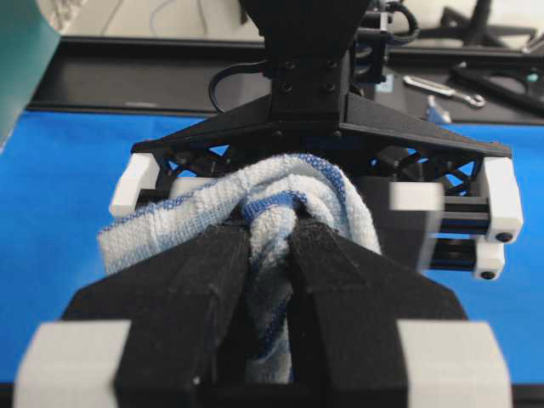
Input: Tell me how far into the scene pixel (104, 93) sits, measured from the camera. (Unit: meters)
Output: 0.733 m.
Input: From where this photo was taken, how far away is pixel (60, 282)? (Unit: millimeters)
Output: I'd say 497 mm.
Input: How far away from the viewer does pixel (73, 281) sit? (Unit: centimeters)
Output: Looks like 49.8 cm.
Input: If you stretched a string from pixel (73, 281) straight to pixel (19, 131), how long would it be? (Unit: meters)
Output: I get 0.262 m.
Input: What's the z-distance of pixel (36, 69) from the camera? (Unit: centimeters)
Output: Roughly 74.6 cm from the viewpoint.
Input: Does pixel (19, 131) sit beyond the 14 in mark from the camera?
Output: yep
